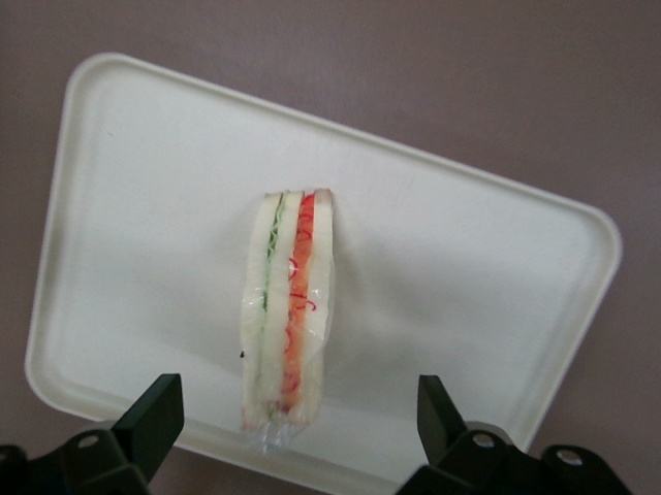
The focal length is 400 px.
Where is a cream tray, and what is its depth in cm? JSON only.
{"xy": [465, 268], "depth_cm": 28.0}
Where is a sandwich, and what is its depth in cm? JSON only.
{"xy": [289, 320], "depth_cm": 21.4}
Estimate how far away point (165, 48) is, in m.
0.262
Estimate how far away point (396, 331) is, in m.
0.292
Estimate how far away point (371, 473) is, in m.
0.318
